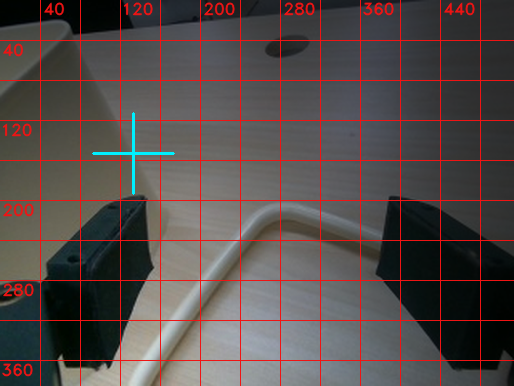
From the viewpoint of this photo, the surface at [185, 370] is 188 mm away.
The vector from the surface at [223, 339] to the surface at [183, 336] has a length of 25 mm.
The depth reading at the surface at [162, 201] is 274 mm.
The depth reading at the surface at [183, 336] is 201 mm.
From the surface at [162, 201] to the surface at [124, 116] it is 149 mm.
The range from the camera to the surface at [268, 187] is 264 mm.
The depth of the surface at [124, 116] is 370 mm.
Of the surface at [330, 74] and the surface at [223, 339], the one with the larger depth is the surface at [330, 74].
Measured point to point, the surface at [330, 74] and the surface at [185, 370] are 284 mm apart.
